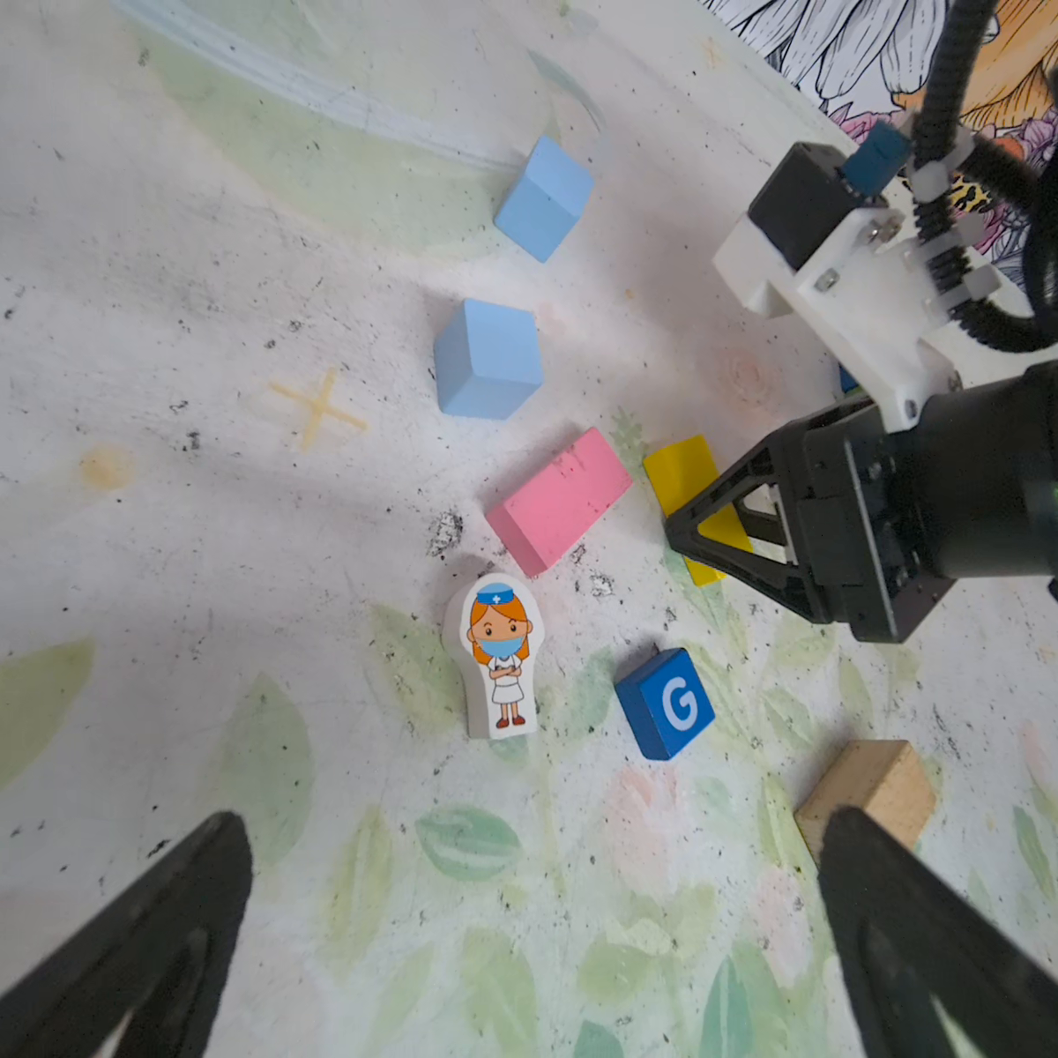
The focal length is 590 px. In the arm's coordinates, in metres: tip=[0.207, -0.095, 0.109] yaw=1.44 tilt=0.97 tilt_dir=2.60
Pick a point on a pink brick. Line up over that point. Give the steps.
Pink brick: at (557, 504)
Spot straight below the gripper: (359, 817)
Error right in the image: about 0.060 m
Error up in the image: about 0.099 m
Image right, in the arm's axes = (cos(yaw), sin(yaw)) = (cos(1.44), sin(1.44)) = (0.130, 0.991)
Image up, in the arm's axes = (-sin(yaw), cos(yaw)) = (-0.991, 0.130)
Move = error right * image right + error up * image up = 0.060 * (0.130, 0.991) + 0.099 * (-0.991, 0.130) = (-0.090, 0.072) m
Goal = tip + move = (0.207, -0.095) + (-0.090, 0.072) = (0.117, -0.023) m
Length of the move = sqrt((-0.090)^2 + 0.072^2) = 0.115 m
Lined up before moving (within 0.02 m)? 0.115 >= 0.02, so no
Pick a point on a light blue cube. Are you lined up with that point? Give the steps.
Light blue cube: at (540, 214)
Spot straight below the gripper: (359, 817)
Error right in the image: about 0.048 m
Error up in the image: about 0.224 m
Image right, in the arm's axes = (cos(yaw), sin(yaw)) = (cos(1.44), sin(1.44)) = (0.130, 0.991)
Image up, in the arm's axes = (-sin(yaw), cos(yaw)) = (-0.991, 0.130)
Move = error right * image right + error up * image up = 0.048 * (0.130, 0.991) + 0.224 * (-0.991, 0.130) = (-0.216, 0.077) m
Goal = tip + move = (0.207, -0.095) + (-0.216, 0.077) = (-0.009, -0.018) m
Length of the move = sqrt((-0.216)^2 + 0.077^2) = 0.229 m
Lined up (within 0.02 m)? 0.229 >= 0.02, so no
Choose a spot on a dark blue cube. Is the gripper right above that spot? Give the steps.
Dark blue cube: at (663, 699)
Spot straight below the gripper: (359, 817)
Error right in the image: about 0.106 m
Error up in the image: about 0.034 m
Image right, in the arm's axes = (cos(yaw), sin(yaw)) = (cos(1.44), sin(1.44)) = (0.130, 0.991)
Image up, in the arm's axes = (-sin(yaw), cos(yaw)) = (-0.991, 0.130)
Move = error right * image right + error up * image up = 0.106 * (0.130, 0.991) + 0.034 * (-0.991, 0.130) = (-0.020, 0.109) m
Goal = tip + move = (0.207, -0.095) + (-0.020, 0.109) = (0.187, 0.014) m
Length of the move = sqrt((-0.020)^2 + 0.109^2) = 0.111 m
Lined up (within 0.02 m)? 0.111 >= 0.02, so no
